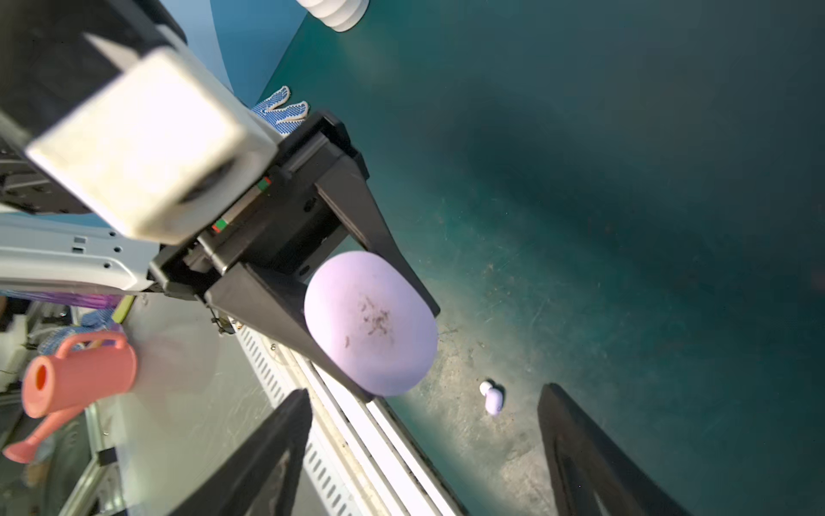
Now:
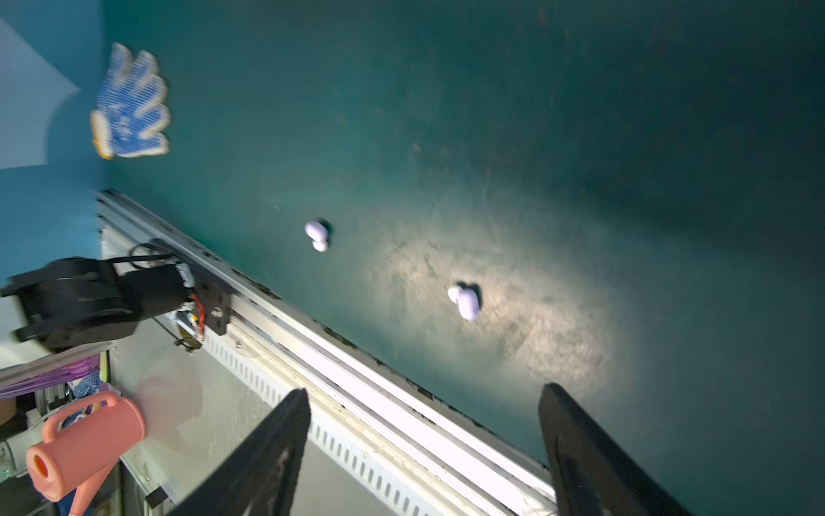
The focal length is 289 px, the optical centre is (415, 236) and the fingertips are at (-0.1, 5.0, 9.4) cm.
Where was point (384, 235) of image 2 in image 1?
[441, 317]
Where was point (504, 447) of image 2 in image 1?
out of view
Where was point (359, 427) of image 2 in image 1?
[355, 468]
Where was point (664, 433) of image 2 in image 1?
out of view
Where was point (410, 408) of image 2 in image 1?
[408, 469]
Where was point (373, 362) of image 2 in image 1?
[389, 416]
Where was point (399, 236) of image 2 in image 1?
[454, 323]
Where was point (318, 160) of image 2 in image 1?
[411, 238]
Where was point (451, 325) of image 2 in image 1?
[472, 413]
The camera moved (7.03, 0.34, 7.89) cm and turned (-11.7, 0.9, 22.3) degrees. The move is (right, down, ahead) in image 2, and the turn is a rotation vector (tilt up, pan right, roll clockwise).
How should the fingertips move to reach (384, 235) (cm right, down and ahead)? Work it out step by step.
Same point in image 1: (441, 317)
Lens distortion: small
With the camera's turn undone = (441, 317) rotated by (11.7, -0.9, -22.3) degrees = (453, 243)
Parallax in x = 453 − 384 = 69 px
Pixels from centre = 453 − 415 = 38 px
Depth = (focal length × move right − pixels from centre × move ahead) ÷ parallax = (289 × 7.03 − 38 × 7.89) ÷ 69 = (2031.67 − 299.82) ÷ 69 = 1731.85 ÷ 69 = 25.1 cm
Right of the camera = (x − centre x) × depth ÷ focal length = (384 − 415) × 25.1 ÷ 289 = -2.7 cm
Down from the camera = (y − centre y) × depth ÷ focal length = (235 − 236) × 25.1 ÷ 289 = -0.1 cm
From the fingertips = (right, down, depth) − fingertips = (-2.7, -0.1, 25.1) − (-0.1, 5.0, 9.4) = (-2.6, -5.1, 15.7) cm
Would closing now pinch that exact spot? no
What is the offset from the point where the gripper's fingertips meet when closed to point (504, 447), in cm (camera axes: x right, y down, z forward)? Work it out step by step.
Same point in image 1: out of view, so can't triangulate
Depth by eye ≈ 23.6 cm
Right of the camera ≈ 7.3 cm
Down from the camera ≈ 16.2 cm
From the fingertips = (right, down, depth) − fingertips = (7.3, 16.2, 23.6) − (-0.1, 5.0, 9.4) = (7.4, 11.2, 14.2) cm
Would closing now pinch that exact spot? no
